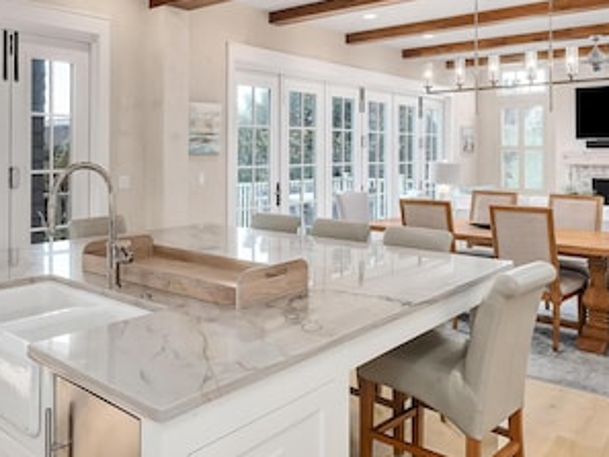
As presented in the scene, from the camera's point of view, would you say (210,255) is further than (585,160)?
No

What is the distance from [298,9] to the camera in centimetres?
559

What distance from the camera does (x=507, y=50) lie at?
712 centimetres

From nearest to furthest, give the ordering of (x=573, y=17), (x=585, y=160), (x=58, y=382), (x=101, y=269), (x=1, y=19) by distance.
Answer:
(x=58, y=382) → (x=101, y=269) → (x=1, y=19) → (x=573, y=17) → (x=585, y=160)

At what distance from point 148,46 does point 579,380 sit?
12.1 ft

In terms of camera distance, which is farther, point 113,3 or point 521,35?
point 521,35

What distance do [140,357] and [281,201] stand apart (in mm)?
4956

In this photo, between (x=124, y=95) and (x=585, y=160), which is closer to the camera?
(x=124, y=95)

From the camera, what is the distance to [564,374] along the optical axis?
3.82 metres

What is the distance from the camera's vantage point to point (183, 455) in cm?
118

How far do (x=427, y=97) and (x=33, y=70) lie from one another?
592 cm

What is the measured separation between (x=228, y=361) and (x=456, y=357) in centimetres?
115

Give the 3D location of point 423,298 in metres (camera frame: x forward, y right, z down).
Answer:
(1.95, 0.36, 0.20)

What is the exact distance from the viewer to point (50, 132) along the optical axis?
414 cm

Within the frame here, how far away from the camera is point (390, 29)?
6.54 meters

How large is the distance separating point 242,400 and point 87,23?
3.65 m

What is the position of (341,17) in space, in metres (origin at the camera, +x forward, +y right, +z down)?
(5.85, 0.35, -2.11)

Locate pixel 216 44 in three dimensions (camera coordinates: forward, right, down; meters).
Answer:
(5.23, -0.80, -1.67)

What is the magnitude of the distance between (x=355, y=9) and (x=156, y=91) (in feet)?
6.37

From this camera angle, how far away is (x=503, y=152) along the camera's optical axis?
1017 cm

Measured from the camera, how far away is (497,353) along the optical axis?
6.70ft

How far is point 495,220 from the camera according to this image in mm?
4197

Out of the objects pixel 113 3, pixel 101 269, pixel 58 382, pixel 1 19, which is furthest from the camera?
pixel 113 3
